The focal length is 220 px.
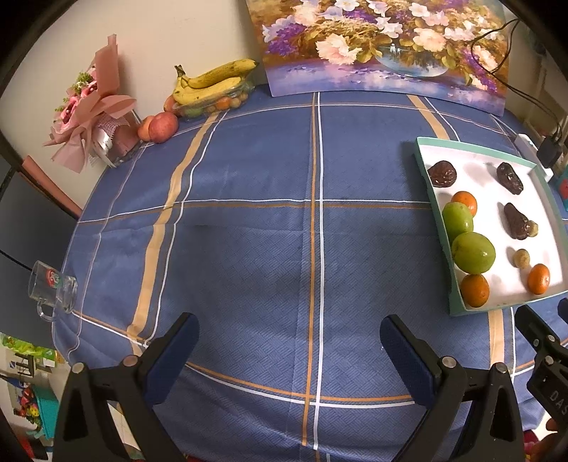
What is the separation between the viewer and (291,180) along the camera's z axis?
0.876 ft

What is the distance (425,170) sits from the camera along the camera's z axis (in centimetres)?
20.4

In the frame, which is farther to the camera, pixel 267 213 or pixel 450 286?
pixel 267 213

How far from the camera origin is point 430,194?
204 mm

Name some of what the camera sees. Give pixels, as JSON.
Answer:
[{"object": "clear box", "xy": [208, 107]}, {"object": "pink bouquet", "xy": [93, 117]}, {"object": "glass mug", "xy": [53, 288]}]

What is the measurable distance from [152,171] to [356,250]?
1.320 feet

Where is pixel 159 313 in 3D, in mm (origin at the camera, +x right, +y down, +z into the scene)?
(-158, 79, 229)

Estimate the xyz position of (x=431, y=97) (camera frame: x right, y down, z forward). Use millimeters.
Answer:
(309, -325, 302)

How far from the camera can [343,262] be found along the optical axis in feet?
0.69

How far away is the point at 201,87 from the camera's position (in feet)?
1.21

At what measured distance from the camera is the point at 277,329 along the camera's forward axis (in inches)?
7.74

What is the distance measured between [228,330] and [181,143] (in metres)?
0.38

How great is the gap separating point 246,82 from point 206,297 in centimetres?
43.3

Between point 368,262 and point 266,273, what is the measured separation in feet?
0.34

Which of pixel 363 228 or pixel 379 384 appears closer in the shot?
pixel 379 384

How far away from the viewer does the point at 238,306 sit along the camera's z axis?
214 mm

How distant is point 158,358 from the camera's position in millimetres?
65

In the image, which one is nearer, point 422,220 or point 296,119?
point 422,220
